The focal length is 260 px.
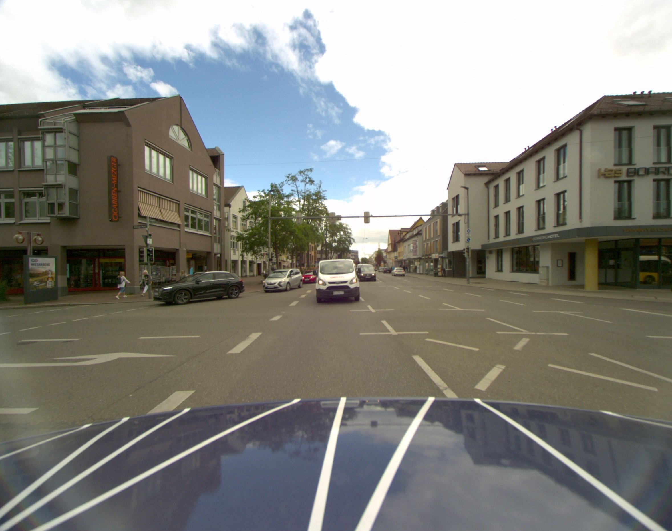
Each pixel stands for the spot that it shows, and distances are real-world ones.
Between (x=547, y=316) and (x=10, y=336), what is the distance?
16.8 meters

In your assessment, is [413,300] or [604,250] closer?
[413,300]

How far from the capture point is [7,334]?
8.14 meters

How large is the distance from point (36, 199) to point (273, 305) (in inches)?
857

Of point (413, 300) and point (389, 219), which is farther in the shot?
point (389, 219)

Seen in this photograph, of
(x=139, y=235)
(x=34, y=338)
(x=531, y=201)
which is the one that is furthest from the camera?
(x=531, y=201)

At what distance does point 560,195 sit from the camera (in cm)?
1787

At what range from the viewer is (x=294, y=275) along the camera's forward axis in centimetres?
2059

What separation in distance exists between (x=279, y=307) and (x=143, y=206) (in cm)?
1387

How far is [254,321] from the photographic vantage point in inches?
341

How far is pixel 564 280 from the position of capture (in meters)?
18.4

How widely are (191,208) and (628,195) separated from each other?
104 feet

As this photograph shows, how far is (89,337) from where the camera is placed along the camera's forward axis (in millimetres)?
7375

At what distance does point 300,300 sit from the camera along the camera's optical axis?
44.7 ft

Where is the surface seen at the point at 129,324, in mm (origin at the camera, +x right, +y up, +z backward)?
(-7011, -2013, -9106)

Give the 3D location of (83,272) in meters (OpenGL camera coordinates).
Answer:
(-19.82, -0.55, -21.21)

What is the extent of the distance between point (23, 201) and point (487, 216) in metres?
38.8

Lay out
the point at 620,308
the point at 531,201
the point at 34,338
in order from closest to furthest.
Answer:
the point at 34,338, the point at 620,308, the point at 531,201

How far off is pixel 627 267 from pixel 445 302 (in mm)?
17248

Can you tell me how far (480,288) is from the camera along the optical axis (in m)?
19.7

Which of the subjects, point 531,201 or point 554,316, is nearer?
point 554,316

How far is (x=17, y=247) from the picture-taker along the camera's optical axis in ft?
60.1

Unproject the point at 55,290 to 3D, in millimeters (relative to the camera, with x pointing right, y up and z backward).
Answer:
(-16070, -1422, -15501)
